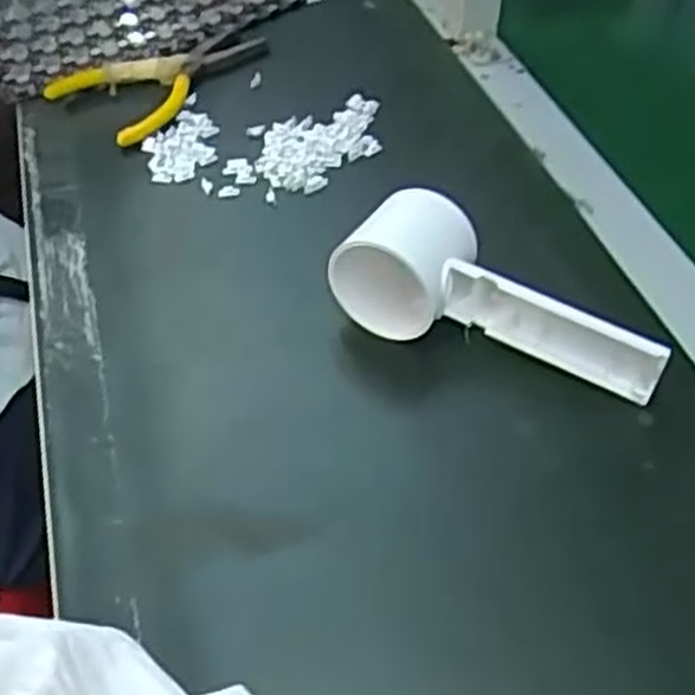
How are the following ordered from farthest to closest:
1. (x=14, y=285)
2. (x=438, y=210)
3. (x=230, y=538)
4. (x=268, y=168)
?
(x=14, y=285)
(x=268, y=168)
(x=438, y=210)
(x=230, y=538)

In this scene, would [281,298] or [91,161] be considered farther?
[91,161]

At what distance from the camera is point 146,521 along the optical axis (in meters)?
0.380

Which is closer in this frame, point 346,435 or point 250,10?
point 346,435

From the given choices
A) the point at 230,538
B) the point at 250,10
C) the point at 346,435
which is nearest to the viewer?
the point at 230,538

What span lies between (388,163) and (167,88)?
0.175 m

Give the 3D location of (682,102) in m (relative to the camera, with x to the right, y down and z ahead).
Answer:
(0.309, -0.226, 0.844)

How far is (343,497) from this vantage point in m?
0.406

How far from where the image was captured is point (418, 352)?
0.451 meters

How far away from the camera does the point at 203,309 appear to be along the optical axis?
0.470 metres

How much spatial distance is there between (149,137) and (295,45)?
154 mm

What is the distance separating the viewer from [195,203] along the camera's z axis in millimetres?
542

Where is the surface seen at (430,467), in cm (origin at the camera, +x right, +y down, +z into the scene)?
(3.7, 5.4, 41.6)

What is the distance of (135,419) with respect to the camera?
1.369ft

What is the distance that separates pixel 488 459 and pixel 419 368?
0.060 metres

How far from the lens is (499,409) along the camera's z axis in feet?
1.411

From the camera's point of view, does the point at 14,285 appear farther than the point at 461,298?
Yes

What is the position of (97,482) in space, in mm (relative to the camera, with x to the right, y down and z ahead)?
(-108, 58, 395)

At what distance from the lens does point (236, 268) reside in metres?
0.495

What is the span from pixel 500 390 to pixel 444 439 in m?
0.037

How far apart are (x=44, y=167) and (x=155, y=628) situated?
1.040ft

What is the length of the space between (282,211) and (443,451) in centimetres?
19.0

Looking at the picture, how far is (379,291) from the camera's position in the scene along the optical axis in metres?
0.448
